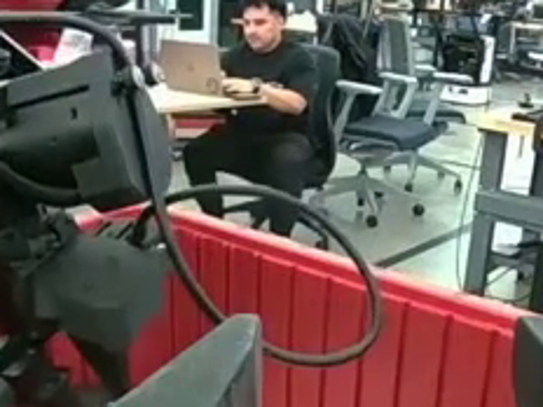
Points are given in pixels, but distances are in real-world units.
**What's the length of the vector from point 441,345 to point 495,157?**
243.0 cm

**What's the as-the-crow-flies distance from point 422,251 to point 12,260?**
349.9 cm

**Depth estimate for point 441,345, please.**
50.0 cm

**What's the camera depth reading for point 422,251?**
377.5 cm

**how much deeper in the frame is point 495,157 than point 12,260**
240.2 cm

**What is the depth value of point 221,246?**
60.4 cm

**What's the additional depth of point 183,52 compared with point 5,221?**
276.0 cm

